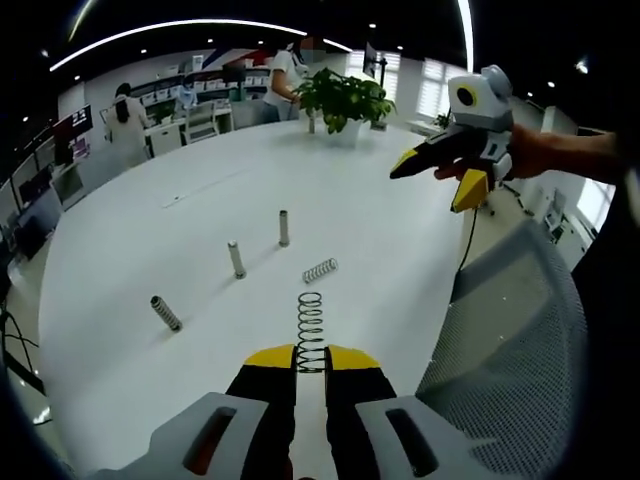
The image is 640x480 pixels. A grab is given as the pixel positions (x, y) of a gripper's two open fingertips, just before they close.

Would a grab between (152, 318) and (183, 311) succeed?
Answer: Yes

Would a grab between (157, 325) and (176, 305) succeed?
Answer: Yes

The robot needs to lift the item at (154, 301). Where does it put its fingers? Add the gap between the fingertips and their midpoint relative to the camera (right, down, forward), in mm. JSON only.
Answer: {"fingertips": [[162, 326], [173, 305]], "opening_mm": 30, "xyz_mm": [-164, 74, 185]}

